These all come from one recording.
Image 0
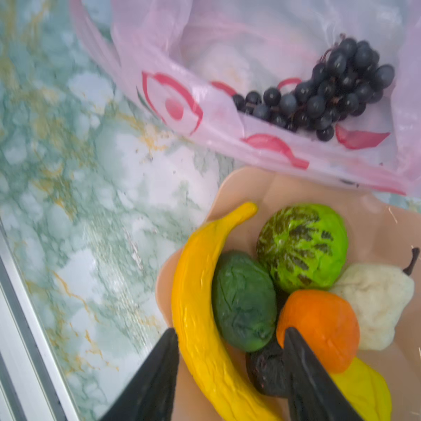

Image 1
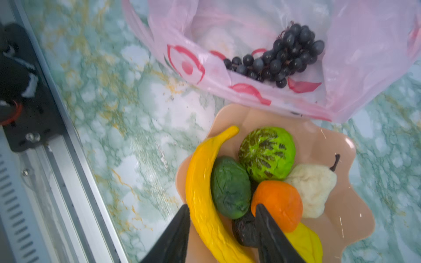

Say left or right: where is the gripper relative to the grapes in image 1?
left
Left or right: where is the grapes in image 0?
right
